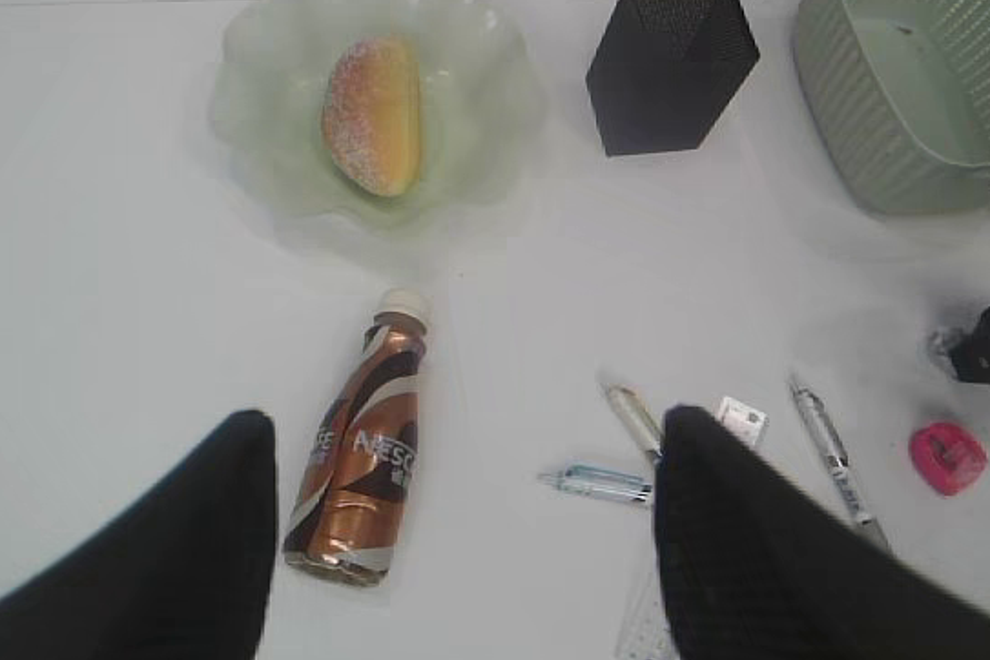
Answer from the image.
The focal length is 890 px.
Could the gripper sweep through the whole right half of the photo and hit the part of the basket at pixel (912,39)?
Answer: Yes
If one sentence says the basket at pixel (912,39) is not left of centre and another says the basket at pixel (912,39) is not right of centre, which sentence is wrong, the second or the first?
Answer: The second
